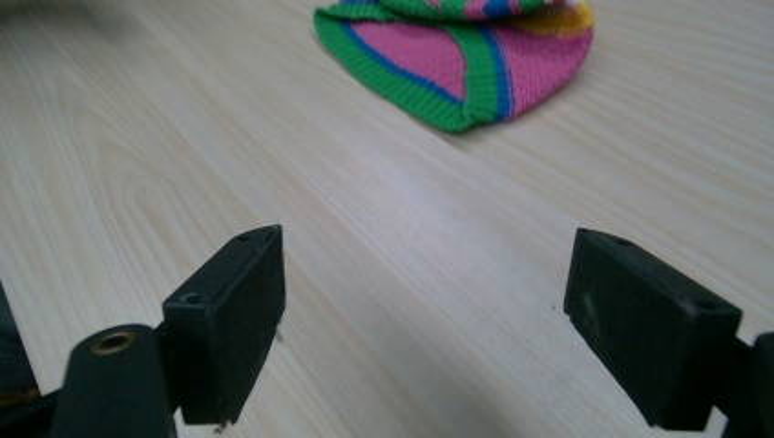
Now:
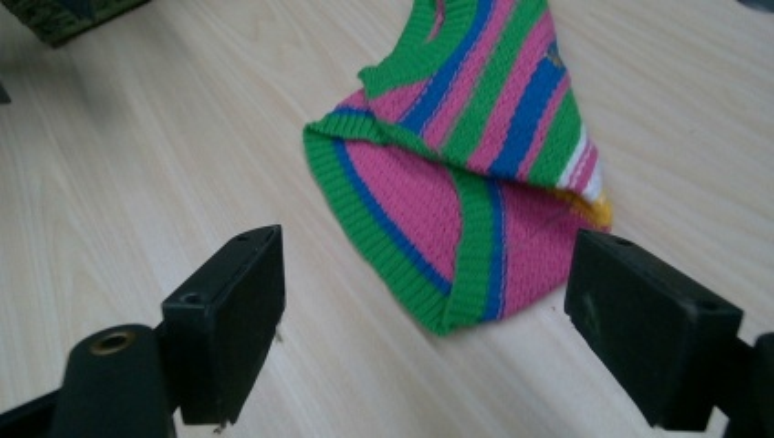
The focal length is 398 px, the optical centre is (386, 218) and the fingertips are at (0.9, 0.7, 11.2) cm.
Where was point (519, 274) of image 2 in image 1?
[523, 80]
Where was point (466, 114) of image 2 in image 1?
out of view
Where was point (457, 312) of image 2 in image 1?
[474, 112]
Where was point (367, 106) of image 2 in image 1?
out of view
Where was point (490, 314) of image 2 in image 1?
[503, 112]
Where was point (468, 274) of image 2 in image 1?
[478, 87]
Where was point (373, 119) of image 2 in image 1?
[375, 2]
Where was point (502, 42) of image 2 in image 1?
out of view
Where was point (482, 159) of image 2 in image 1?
[477, 3]
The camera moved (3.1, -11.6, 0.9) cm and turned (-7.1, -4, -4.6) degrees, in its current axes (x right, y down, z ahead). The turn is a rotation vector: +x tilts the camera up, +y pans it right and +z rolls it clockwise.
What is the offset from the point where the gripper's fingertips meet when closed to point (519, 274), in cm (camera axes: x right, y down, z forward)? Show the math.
Same point in image 1: (523, 80)
Lens distortion: small
Corrected for the turn = (523, 80) rotated by (7.1, 4, 4.6) degrees = (577, 31)
Disparity in y = 31 - 274 = -243 px
Pixels from centre = 31 - 218 = -187 px
Depth = (focal length · move down - pixels from centre · move ahead) / disparity = (398 · (-11.6) - (-187) · 0.9) / (-243) = (-4616.8 - (-168.3)) / (-243) = -4448.5 / (-243) = 18.3 cm
Right of the camera = (x - centre x) · depth / focal length = (519 - 386) · 18.3 / 398 = 6.1 cm
Down from the camera = (y - centre y) · depth / focal length = (274 - 218) · 18.3 / 398 = 2.6 cm
Offset = (right, down, depth) - fingertips = (6.1, 2.6, 18.3) - (0.9, 0.7, 11.2) = (5.2, 1.9, 7.1) cm
Between the fingers? no
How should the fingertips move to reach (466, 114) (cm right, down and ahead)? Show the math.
Same point in image 1: out of view, so can't triangulate
Depth by eye ≈ 21.4 cm
Right of the camera = (x - centre x) · depth / focal length = (466 - 386) · 21.4 / 398 = 4.3 cm
Down from the camera = (y - centre y) · depth / focal length = (114 - 218) · 21.4 / 398 = -5.6 cm
Offset = (right, down, depth) - fingertips = (4.3, -5.6, 21.4) - (0.9, 0.7, 11.2) = (3.4, -6.3, 10.2) cm
Between the fingers? no
